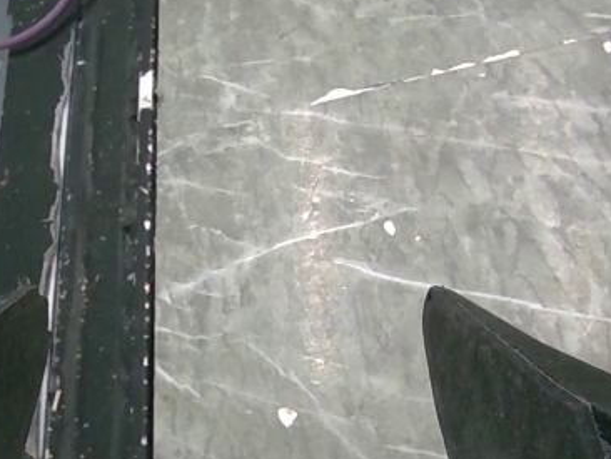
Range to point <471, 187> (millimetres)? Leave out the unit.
333
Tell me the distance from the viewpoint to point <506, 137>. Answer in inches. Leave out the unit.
13.3
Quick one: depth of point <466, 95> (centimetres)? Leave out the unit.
35.1
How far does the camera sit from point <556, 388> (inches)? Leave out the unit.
3.6
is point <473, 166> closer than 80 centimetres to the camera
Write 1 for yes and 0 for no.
1
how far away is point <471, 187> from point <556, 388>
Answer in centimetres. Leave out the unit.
24.9
